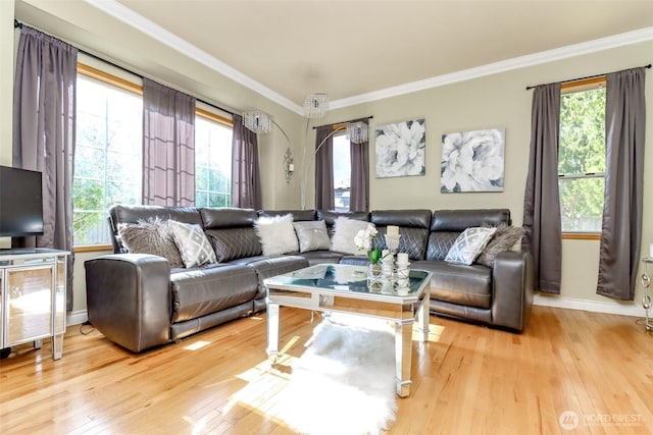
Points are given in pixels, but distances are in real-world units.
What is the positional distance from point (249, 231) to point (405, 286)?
2039mm

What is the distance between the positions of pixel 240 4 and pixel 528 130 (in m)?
3.04

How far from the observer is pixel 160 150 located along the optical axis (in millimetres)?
3025

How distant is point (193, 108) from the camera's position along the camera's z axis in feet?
11.0

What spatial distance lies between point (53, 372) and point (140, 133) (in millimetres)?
2144

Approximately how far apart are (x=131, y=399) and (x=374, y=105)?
398 cm

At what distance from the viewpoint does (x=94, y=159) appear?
268cm

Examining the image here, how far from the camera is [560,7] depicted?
2.42 metres

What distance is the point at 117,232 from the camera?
231 cm

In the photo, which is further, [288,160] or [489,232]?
[288,160]

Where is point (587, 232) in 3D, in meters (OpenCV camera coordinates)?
(2.57, 0.15, 3.03)

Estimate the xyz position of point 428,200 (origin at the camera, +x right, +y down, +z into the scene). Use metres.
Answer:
(1.27, -0.22, 3.85)

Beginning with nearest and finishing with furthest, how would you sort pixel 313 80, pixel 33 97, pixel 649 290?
pixel 33 97 → pixel 649 290 → pixel 313 80

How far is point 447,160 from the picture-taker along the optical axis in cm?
368

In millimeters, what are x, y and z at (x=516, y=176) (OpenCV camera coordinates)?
(2062, -442, 3324)

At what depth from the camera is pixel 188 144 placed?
3.29 meters

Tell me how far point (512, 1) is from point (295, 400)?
10.2 feet

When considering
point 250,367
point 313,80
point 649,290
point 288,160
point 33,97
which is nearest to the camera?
point 250,367

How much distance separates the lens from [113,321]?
1.96 m

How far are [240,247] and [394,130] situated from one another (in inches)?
96.9

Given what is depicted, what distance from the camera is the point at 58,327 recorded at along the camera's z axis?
6.04 ft

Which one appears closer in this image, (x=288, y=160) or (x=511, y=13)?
(x=511, y=13)

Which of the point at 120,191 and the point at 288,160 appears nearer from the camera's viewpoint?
the point at 120,191
